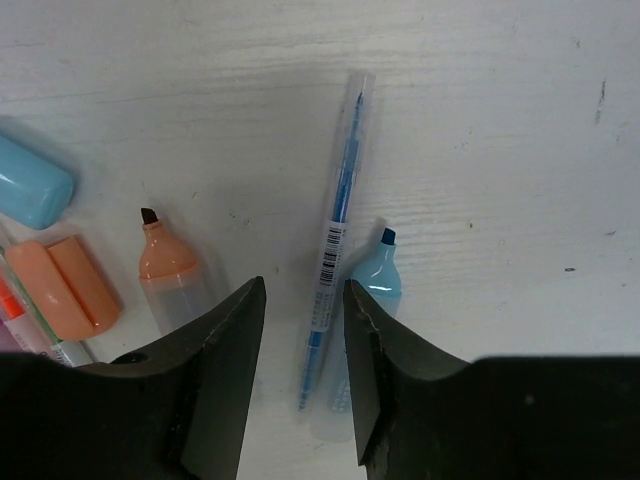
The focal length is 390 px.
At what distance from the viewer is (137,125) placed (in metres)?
0.142

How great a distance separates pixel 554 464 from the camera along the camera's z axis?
29 mm

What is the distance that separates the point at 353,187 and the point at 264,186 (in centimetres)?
3.5

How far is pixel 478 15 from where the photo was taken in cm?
13.5

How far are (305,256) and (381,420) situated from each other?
0.099 meters

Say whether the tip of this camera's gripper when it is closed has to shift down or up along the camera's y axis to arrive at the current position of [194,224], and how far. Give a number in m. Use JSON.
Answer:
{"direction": "up", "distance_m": 0.025}

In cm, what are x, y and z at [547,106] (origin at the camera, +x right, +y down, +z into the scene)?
(8.6, -5.3, 14.7)

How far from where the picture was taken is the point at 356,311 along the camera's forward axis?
111mm

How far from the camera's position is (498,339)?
0.181 m

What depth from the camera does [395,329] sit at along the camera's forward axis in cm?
9.6

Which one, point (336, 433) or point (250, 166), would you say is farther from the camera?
point (336, 433)

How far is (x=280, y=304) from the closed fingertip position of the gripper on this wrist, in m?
0.024

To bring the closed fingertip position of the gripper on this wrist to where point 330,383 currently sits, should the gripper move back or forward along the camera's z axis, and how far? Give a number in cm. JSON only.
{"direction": "forward", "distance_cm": 2.7}

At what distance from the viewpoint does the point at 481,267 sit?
0.168m

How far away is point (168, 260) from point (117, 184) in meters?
0.035

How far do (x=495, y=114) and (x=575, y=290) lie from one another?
3.50 inches

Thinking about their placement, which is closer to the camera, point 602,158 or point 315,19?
point 315,19

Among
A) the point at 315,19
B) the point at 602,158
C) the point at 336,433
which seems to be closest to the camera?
the point at 315,19

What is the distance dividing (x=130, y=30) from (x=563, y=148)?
0.165 meters

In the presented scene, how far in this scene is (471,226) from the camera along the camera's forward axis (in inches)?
6.35

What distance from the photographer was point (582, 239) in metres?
0.166

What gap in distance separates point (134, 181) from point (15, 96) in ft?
0.156

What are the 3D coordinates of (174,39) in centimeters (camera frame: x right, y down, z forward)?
(-5.0, -7.1, 13.3)

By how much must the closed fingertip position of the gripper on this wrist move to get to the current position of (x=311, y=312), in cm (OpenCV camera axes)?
(0.2, 1.2, 2.2)

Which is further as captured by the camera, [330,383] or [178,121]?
[330,383]

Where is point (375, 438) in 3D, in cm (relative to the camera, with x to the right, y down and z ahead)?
(1.1, 3.7, 7.5)

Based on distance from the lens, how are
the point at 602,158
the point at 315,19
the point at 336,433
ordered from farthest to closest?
the point at 336,433 > the point at 602,158 > the point at 315,19
